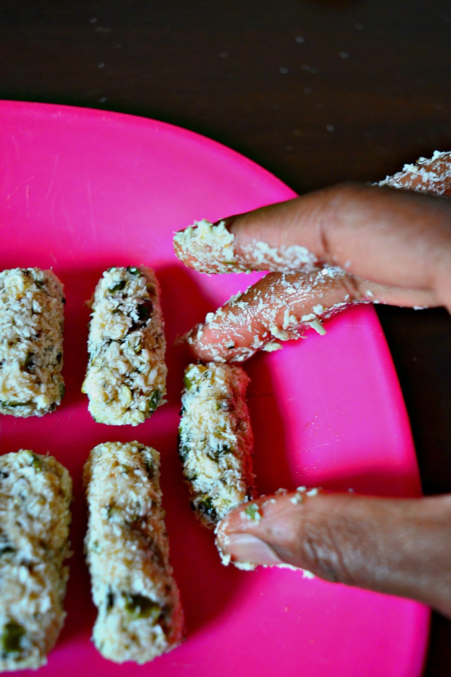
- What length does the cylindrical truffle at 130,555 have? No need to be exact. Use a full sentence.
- The physical length of the cylindrical truffle at 130,555 comes to roughly 6 cm.
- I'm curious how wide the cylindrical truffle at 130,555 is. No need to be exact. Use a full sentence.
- The real width of the cylindrical truffle at 130,555 is roughly 2 cm.
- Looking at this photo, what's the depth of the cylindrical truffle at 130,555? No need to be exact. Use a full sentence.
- From the viewpoint of this photo, the cylindrical truffle at 130,555 is 16 cm away.
